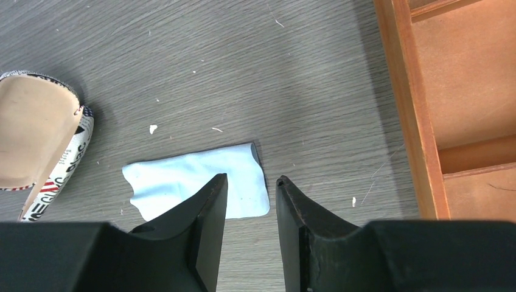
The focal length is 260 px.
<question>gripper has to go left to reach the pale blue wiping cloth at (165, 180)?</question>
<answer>Yes.</answer>
